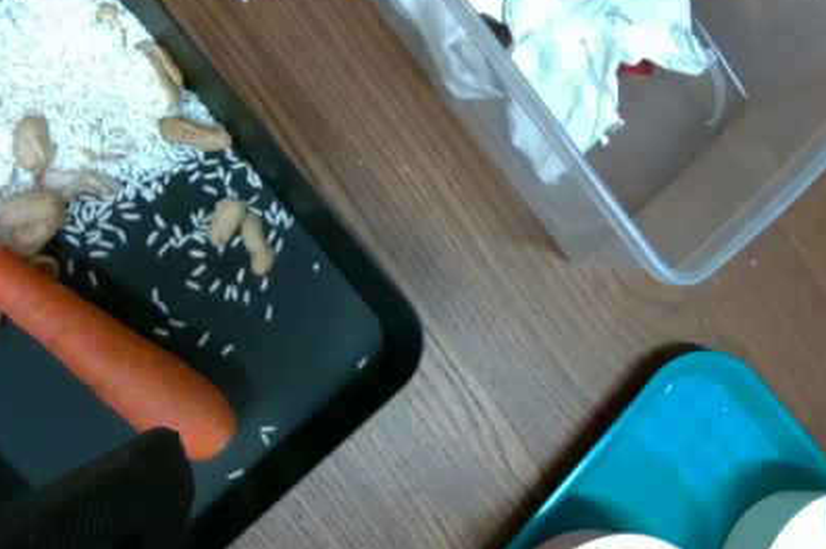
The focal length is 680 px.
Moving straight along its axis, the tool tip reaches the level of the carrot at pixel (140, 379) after 0.139 m.
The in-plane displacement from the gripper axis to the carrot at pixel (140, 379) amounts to 0.146 m left and 0.097 m down.
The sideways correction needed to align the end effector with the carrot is 0.146 m left.
